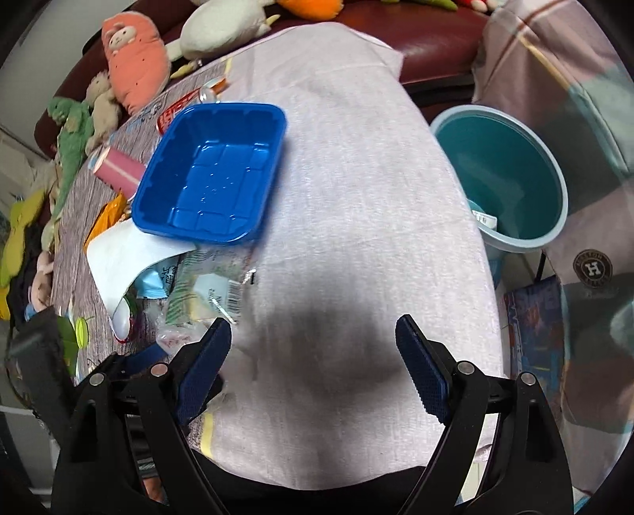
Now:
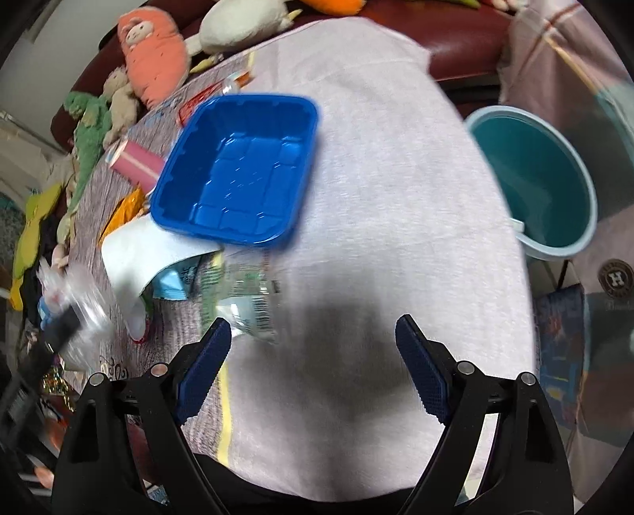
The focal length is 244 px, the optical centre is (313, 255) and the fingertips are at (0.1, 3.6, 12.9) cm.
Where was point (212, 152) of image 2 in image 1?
[189, 159]
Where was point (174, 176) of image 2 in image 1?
[154, 182]
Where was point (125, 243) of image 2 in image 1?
[108, 247]
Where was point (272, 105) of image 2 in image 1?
[243, 113]
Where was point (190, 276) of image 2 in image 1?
[171, 276]
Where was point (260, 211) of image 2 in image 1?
[232, 213]
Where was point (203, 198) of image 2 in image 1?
[180, 202]
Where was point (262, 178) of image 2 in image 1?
[234, 182]
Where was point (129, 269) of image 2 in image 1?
[113, 272]
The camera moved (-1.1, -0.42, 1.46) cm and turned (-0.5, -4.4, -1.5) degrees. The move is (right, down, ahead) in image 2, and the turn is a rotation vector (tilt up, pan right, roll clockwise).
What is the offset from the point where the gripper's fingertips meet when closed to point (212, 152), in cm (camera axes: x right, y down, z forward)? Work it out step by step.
Same point in image 1: (189, 159)
Lens distortion: too large to triangulate
Depth by eye: about 22.3 cm
Right of the camera: about -10.5 cm
Down from the camera: about -10.7 cm
From the fingertips = (right, down, depth) - fingertips = (-10.5, -10.7, 22.3) - (0.1, 3.6, 12.9) = (-10.6, -14.3, 9.4) cm
Would the fingertips close on that exact spot? no
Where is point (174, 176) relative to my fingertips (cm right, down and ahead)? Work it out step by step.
Same point in image 1: (154, 182)
Lens distortion: too large to triangulate
Depth by eye: about 18.1 cm
Right of the camera: about -12.1 cm
Down from the camera: about -7.0 cm
From the fingertips = (right, down, depth) - fingertips = (-12.1, -7.0, 18.1) - (0.1, 3.6, 12.9) = (-12.2, -10.6, 5.2) cm
Would the fingertips close on that exact spot? no
